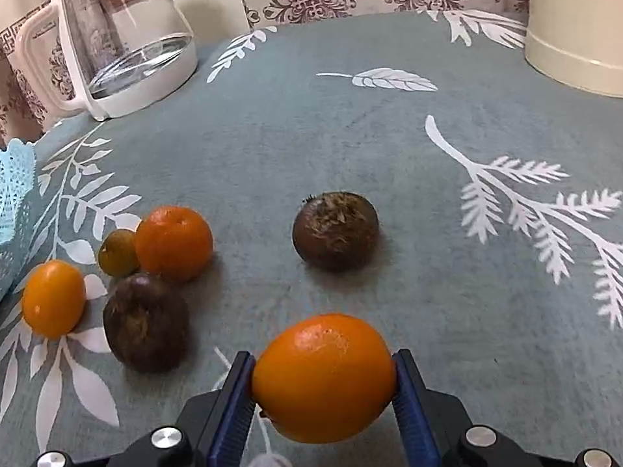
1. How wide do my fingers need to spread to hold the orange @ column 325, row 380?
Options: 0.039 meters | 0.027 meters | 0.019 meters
0.039 meters
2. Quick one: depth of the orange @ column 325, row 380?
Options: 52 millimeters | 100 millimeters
100 millimeters
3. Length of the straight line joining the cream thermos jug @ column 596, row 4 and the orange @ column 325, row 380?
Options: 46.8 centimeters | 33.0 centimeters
33.0 centimeters
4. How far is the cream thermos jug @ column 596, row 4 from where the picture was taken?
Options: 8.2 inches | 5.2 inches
8.2 inches
